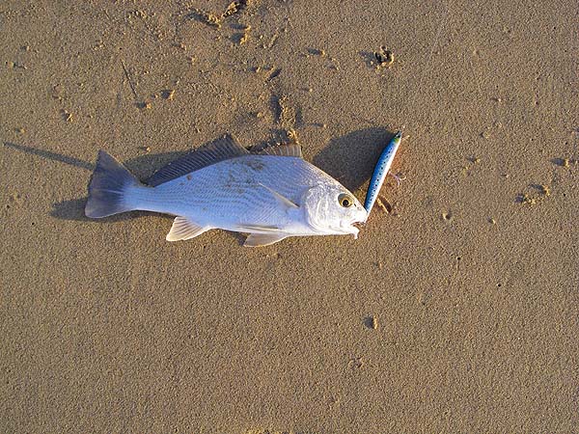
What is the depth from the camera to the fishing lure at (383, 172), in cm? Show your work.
Edges: (399, 131), (364, 209)
True size across the line of sight ≈ 9.7 cm
Size in pixels = √((399 - 364)² + (209 - 131)²) = 85 px
Focal length ≈ 630 px
Depth = focal length × true size / size in pixels = 630 × 9.7 / 85 = 71.9 cm
